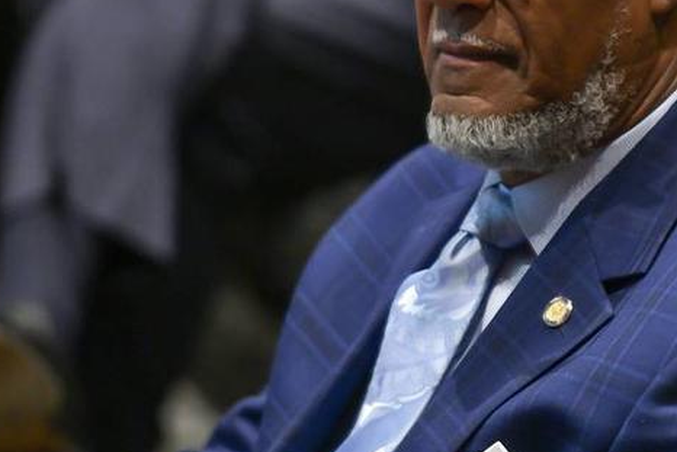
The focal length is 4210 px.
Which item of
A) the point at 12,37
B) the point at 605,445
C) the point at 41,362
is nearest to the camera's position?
the point at 605,445

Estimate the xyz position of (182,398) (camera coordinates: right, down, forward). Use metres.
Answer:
(-0.23, 0.25, 6.18)

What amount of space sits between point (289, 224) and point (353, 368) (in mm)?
2504

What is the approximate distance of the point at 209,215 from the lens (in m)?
5.31

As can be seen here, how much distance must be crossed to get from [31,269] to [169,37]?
0.38 m

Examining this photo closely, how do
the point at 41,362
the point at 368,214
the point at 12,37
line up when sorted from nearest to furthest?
the point at 368,214
the point at 41,362
the point at 12,37

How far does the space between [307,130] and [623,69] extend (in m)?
2.57

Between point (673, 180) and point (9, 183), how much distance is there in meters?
2.51

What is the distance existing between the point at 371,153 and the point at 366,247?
7.25ft

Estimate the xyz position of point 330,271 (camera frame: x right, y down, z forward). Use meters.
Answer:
(-0.01, 0.03, 3.08)

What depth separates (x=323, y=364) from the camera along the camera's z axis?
302cm

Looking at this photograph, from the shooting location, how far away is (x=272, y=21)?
17.2 feet

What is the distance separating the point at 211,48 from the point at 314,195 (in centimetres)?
29

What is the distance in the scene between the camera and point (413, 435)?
2.65m

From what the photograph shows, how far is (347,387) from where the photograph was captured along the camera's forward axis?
2955 millimetres

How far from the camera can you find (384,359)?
2.88 meters

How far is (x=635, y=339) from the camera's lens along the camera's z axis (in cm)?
249

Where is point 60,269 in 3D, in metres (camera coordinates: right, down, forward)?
(-0.33, 0.05, 5.00)

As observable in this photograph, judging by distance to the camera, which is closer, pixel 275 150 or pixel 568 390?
pixel 568 390

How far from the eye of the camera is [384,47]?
511cm

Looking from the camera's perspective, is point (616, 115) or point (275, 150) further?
point (275, 150)

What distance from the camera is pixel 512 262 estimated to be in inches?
110

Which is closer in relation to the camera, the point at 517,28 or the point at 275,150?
the point at 517,28
